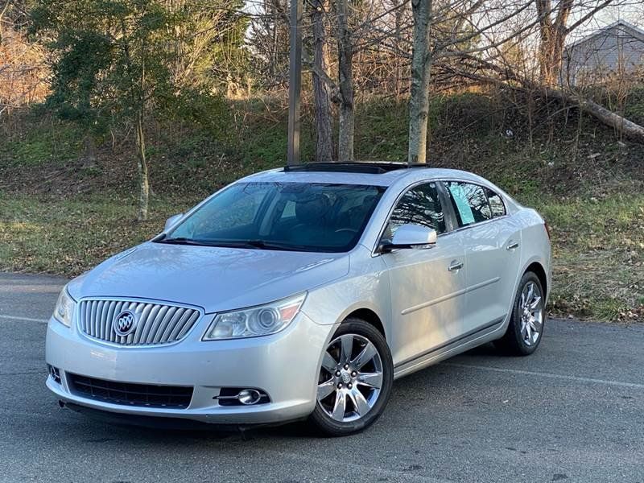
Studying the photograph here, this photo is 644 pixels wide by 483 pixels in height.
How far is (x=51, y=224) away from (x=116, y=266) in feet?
42.4

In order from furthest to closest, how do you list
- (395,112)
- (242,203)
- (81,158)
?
(81,158)
(395,112)
(242,203)

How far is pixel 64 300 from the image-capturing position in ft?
15.4

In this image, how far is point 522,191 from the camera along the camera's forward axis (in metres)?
16.8

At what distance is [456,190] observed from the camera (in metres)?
6.05

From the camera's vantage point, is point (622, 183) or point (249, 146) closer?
point (622, 183)

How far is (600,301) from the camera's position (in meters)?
8.45

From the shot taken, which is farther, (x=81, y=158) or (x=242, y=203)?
(x=81, y=158)

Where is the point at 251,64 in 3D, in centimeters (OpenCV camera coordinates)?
(-209, -523, 2194)

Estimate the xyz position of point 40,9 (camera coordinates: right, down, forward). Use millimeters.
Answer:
(-6017, -4967, 15844)

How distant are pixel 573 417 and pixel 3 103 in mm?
29812

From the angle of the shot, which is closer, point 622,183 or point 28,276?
point 28,276

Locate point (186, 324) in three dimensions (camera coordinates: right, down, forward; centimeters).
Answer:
(-74, 46, 405)

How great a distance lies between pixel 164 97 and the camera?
52.2ft

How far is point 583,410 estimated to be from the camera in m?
5.11

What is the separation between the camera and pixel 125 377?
4055mm

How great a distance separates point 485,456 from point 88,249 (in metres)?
10.2

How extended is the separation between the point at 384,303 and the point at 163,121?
14794mm

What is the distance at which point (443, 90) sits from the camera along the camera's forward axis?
20.2m

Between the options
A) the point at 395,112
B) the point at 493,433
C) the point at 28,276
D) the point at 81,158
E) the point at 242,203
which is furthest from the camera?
the point at 81,158

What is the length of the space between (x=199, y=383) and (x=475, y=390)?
7.94 ft

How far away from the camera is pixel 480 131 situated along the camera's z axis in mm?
19953

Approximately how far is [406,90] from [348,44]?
888 cm
